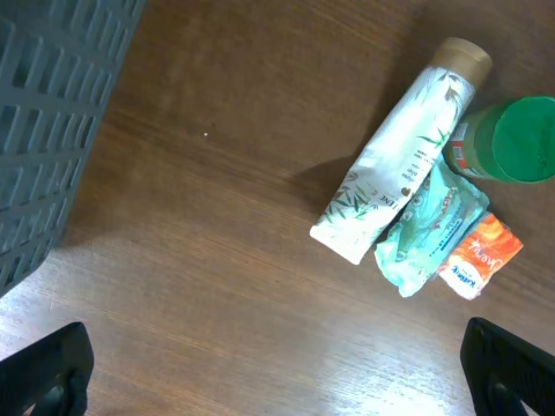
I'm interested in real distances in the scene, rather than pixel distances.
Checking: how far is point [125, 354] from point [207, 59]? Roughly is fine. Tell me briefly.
approx 304 millimetres
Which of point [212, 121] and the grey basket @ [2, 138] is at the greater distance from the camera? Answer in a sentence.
Point [212, 121] is the more distant one.
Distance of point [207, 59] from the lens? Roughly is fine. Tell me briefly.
Somewhere near 344 millimetres.
